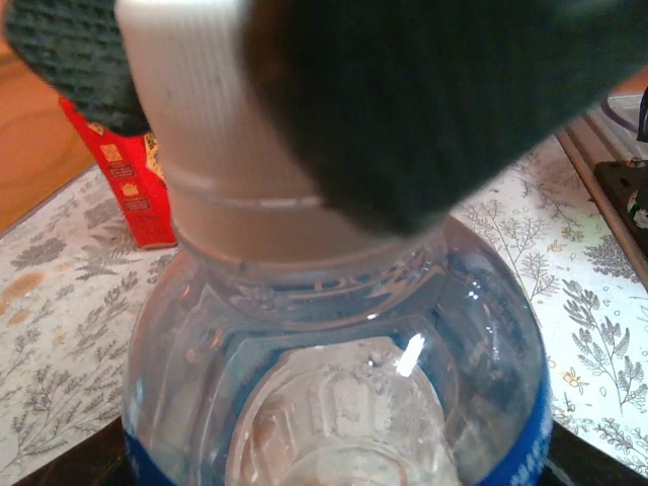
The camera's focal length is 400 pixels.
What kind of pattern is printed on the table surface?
It has a botanical pattern of leafy sprigs and plants.

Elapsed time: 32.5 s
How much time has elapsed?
32.5 s

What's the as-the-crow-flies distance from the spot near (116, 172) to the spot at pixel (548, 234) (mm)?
Best guess: 409 mm.

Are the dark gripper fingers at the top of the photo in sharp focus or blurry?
The dark gripper finger nearest the camera looks blurry.

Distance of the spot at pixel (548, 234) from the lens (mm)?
Depth: 356 mm.

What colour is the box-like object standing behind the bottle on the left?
Red

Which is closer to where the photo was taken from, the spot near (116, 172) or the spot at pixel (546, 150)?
The spot near (116, 172).

